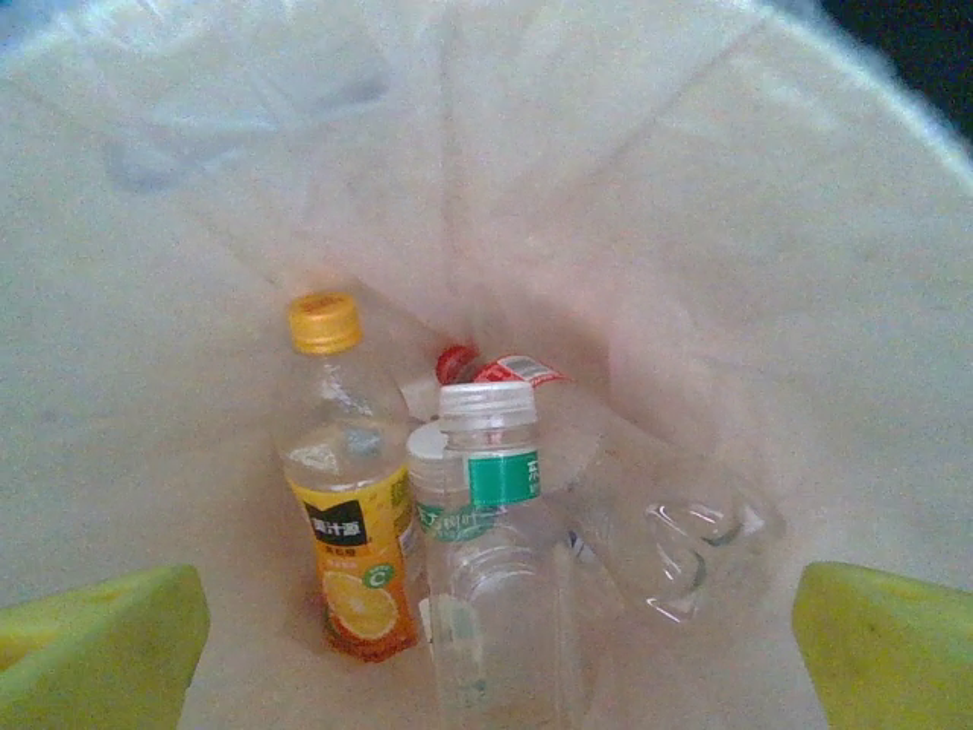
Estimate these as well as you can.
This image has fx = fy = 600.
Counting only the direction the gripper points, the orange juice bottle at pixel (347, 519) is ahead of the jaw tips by 153 millimetres.
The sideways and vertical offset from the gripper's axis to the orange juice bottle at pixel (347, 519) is 69 millimetres left and 115 millimetres down.
